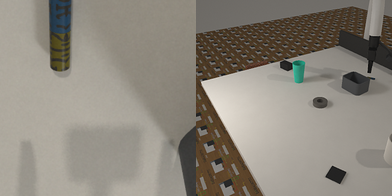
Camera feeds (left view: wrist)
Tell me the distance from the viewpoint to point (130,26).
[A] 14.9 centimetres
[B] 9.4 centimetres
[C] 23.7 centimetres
A
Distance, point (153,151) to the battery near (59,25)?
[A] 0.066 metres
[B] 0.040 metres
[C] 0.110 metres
C
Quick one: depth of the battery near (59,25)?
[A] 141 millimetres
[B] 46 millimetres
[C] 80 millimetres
A
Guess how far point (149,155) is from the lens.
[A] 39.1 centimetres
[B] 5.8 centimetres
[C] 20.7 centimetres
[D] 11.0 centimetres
C
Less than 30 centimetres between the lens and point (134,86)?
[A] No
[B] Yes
B
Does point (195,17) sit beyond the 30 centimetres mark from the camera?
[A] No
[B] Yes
A
